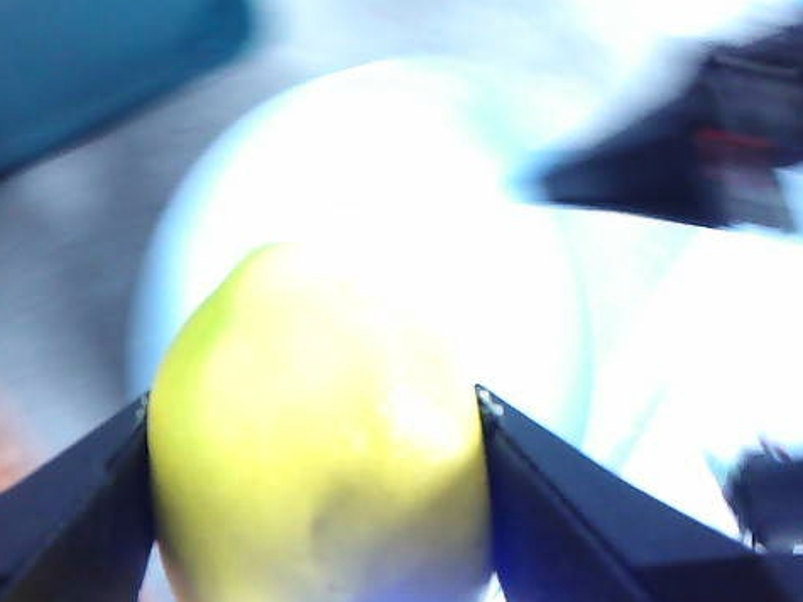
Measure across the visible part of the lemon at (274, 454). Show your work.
Actual size ≈ 4.7 cm
Opposite edges: (151, 460), (482, 445)
Size in the image = sqrt((482 - 151)^2 + (460 - 445)^2) = 331 px
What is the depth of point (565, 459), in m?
0.104
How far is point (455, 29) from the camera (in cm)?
49.2
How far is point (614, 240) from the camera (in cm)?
50.6
